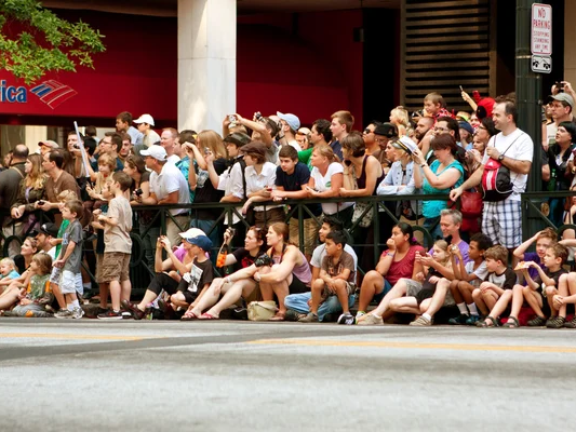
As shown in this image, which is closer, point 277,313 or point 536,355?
point 536,355

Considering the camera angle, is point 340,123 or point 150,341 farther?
point 340,123

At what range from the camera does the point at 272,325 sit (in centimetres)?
1388

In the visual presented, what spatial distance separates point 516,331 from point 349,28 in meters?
20.4

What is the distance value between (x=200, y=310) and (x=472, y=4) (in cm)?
1114

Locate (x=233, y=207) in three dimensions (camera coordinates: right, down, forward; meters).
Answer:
(-0.65, -0.10, 16.31)

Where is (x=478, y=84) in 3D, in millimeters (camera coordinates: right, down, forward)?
(3398, -2345, 24413)

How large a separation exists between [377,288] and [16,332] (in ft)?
12.8

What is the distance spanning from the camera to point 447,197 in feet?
47.7

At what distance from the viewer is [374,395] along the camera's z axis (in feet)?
24.9

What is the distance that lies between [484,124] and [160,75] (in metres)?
15.4

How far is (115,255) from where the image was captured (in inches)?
642

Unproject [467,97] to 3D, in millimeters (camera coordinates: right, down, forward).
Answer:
(2347, -1548, 17880)

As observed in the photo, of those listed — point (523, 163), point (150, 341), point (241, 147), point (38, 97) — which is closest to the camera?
point (150, 341)

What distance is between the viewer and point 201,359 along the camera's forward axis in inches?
376

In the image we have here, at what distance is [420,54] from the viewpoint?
25.0 metres

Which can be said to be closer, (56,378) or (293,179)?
(56,378)

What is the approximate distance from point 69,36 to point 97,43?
647mm

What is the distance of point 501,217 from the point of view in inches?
553

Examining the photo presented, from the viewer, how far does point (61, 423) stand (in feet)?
22.8

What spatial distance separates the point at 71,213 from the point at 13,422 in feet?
31.6

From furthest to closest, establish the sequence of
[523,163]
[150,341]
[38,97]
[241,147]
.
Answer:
[38,97] → [241,147] → [523,163] → [150,341]

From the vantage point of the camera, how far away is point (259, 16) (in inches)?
1275
